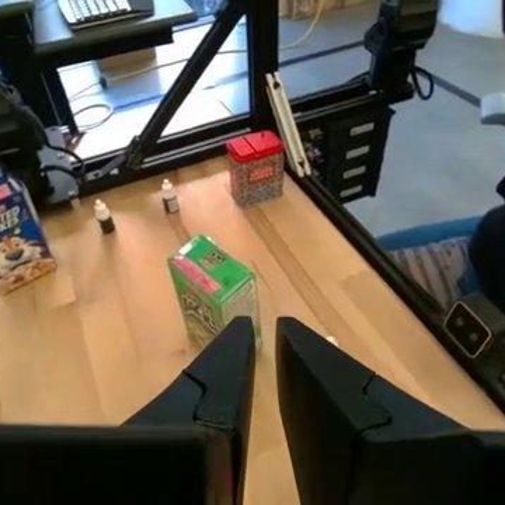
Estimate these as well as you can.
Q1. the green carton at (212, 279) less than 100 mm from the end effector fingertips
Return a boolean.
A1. false

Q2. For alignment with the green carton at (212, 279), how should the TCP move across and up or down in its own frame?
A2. left: 16 mm, down: 89 mm

